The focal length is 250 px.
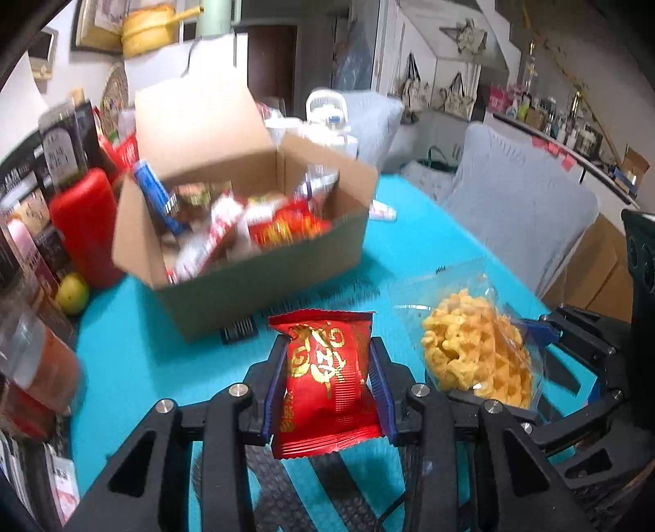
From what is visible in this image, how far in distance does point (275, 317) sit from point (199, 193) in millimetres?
224

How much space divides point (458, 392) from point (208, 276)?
188mm

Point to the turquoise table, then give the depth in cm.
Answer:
(135, 368), 19.2 cm

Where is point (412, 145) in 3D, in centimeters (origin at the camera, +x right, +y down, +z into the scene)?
(77.0, -117.3, 193.5)

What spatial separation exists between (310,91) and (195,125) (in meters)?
3.264

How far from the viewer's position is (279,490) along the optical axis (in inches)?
5.45

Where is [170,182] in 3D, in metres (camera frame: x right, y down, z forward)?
(-0.234, -0.143, 0.308)

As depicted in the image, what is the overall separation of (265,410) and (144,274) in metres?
0.162

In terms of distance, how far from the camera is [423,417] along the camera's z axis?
2.52 inches

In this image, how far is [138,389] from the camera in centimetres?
17.8

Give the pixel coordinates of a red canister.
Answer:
[86, 229]

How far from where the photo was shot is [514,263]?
19.80 inches

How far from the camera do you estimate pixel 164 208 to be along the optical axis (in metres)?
0.249

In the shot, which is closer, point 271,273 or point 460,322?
point 460,322

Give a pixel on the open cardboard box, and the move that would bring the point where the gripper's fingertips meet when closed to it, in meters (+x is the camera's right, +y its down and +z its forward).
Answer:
(262, 278), offset (-0.058, -0.033, 0.097)

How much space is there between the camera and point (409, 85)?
1.480 meters

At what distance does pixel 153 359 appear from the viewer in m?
0.204

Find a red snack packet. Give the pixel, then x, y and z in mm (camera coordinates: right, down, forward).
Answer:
[326,383], at (0, 39, 88)

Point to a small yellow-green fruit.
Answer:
(73, 294)

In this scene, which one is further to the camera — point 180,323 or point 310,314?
point 180,323

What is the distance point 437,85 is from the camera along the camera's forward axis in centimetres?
161.6

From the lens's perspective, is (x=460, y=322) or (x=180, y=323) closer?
(x=460, y=322)
